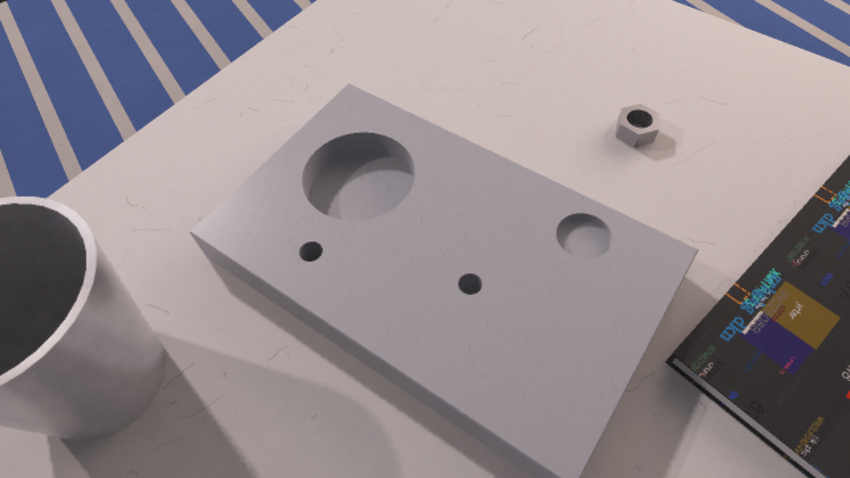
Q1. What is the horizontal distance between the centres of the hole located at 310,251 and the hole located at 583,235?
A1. Approx. 5 inches.

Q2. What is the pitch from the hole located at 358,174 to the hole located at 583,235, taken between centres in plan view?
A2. Approx. 4 inches.

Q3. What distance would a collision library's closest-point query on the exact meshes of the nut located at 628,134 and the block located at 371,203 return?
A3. Approx. 2 inches.

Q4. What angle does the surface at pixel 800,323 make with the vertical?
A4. Approx. 90 deg.

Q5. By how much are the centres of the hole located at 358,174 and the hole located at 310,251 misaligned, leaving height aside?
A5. Approx. 2 inches.

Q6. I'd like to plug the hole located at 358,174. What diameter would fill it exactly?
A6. Approx. 2 inches.

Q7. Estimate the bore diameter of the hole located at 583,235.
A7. Approx. 1 inch.

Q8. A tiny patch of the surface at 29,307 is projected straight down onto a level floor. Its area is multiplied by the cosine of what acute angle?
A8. Approx. 82 deg.

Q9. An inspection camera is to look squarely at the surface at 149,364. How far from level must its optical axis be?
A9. Approx. 8 deg.

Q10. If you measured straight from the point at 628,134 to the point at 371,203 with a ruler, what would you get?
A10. Approx. 5 inches.

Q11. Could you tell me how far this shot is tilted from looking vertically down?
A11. Approx. 33 deg.

